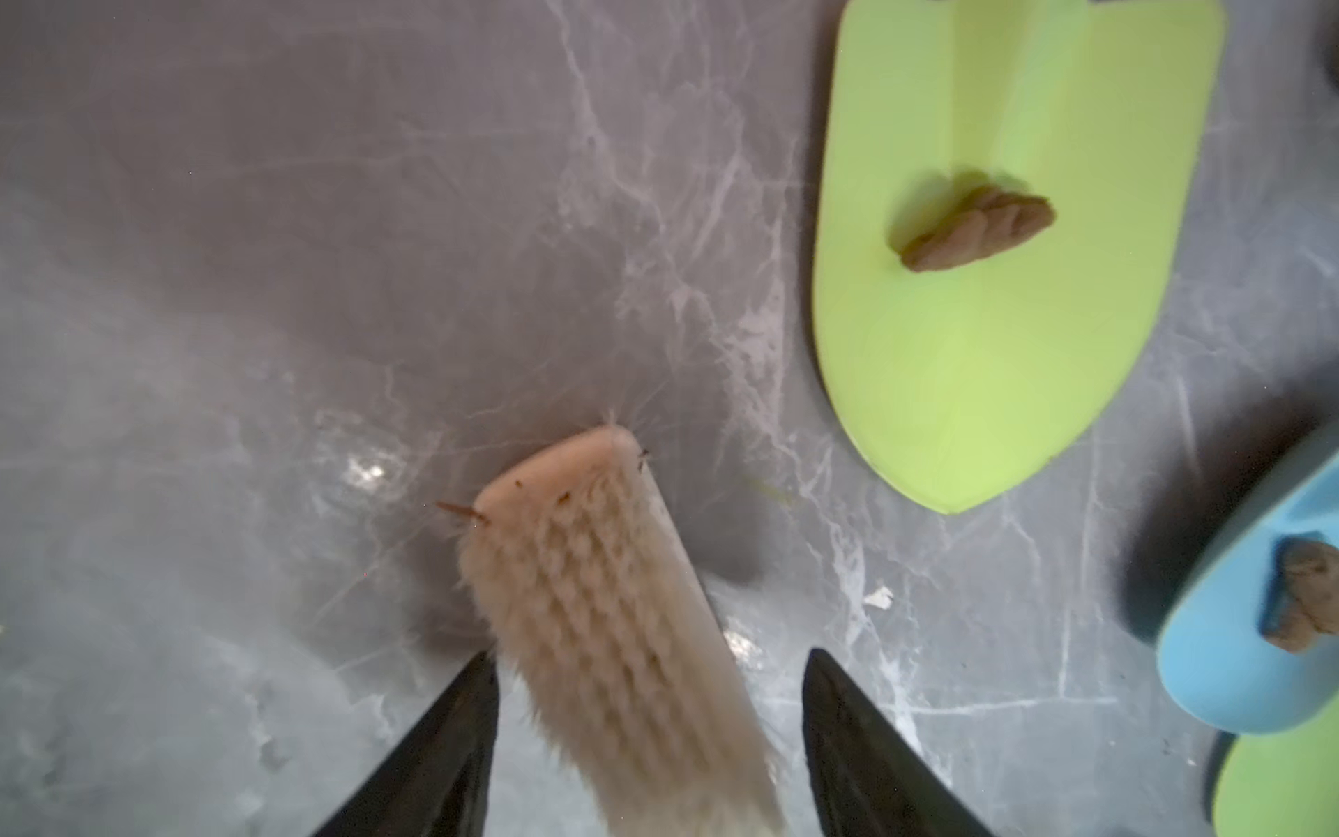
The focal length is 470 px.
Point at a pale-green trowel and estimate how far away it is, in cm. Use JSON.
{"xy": [1013, 290], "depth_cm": 9.8}
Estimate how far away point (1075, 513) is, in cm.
12.1
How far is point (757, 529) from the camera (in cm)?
10.7
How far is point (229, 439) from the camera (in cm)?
8.5
